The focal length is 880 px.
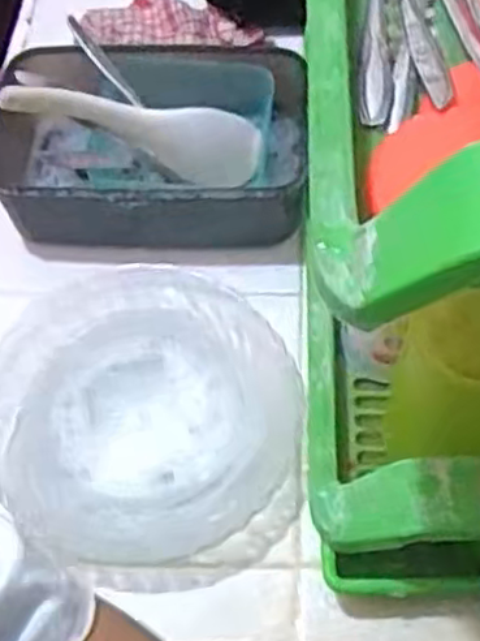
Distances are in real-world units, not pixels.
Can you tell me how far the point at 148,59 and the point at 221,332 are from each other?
23.7cm

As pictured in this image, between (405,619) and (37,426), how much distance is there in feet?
0.83

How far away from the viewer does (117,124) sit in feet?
2.09

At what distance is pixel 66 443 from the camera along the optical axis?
55.1cm

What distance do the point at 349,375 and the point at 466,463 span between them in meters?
0.14

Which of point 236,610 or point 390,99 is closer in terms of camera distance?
point 390,99

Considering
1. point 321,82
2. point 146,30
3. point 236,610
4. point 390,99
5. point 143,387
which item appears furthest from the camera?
point 146,30

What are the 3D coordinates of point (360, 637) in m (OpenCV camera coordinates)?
(0.070, 0.183, 0.498)

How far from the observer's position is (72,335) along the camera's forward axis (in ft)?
1.92

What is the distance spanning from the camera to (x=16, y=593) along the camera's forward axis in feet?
1.00

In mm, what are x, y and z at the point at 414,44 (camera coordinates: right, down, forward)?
(78, -123, 392)

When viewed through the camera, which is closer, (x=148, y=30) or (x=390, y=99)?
(x=390, y=99)

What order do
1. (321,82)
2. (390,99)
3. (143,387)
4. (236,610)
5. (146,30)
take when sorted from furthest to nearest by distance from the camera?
(146,30) → (143,387) → (236,610) → (390,99) → (321,82)

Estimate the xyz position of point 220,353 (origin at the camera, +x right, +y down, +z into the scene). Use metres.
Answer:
(-0.012, 0.022, 0.572)

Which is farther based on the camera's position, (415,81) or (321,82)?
(415,81)

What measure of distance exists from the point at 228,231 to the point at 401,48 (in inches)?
11.15

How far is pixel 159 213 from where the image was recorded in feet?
2.13

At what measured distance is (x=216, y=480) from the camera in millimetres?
529

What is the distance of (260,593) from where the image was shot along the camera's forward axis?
0.51m

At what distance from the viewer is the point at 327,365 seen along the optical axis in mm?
545

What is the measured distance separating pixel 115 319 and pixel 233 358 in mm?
85

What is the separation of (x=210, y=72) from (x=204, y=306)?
19.5 cm

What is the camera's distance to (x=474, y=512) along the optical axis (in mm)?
431
